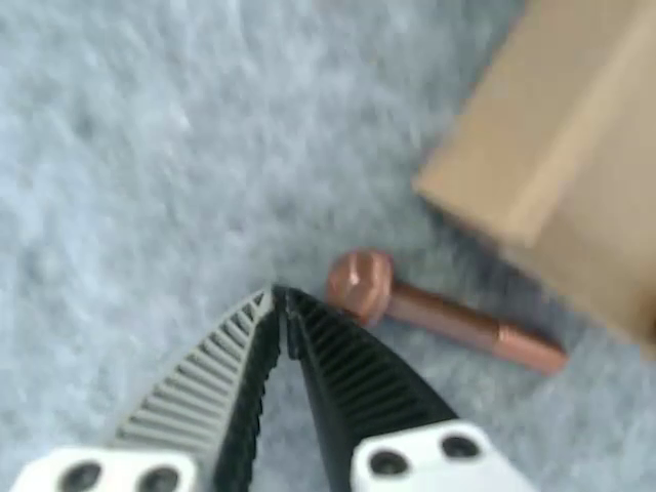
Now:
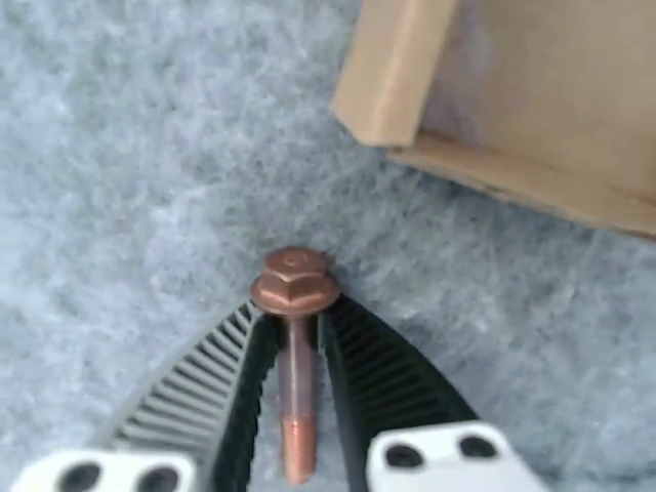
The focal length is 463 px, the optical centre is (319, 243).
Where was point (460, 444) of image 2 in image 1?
on the gripper
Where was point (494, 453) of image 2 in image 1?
on the gripper
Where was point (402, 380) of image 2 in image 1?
on the gripper
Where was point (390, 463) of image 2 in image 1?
on the gripper
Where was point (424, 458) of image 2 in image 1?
on the gripper
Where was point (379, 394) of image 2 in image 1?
on the gripper
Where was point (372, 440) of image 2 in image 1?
on the gripper
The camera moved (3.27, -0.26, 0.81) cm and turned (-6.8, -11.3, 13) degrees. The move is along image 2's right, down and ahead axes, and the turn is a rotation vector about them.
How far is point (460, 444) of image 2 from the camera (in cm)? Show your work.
In image 1: it moves with the camera, so can't triangulate
Depth by eye: about 7.6 cm
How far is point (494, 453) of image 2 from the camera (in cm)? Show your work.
In image 1: it moves with the camera, so can't triangulate
Depth by eye: about 7.5 cm
